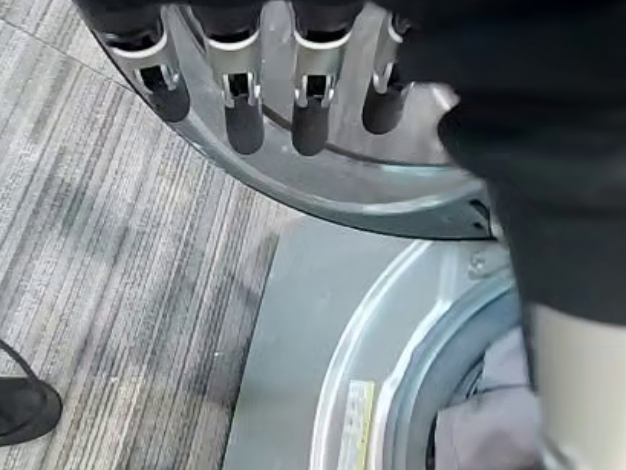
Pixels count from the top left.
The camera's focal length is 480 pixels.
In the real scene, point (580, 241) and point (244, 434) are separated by 55.1 centimeters, point to point.
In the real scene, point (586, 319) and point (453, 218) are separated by 28.7 centimeters, point to point.
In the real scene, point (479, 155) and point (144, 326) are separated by 56.2 centimeters, point to point.
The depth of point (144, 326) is 56.4 centimeters.
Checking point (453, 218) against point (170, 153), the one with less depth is point (453, 218).
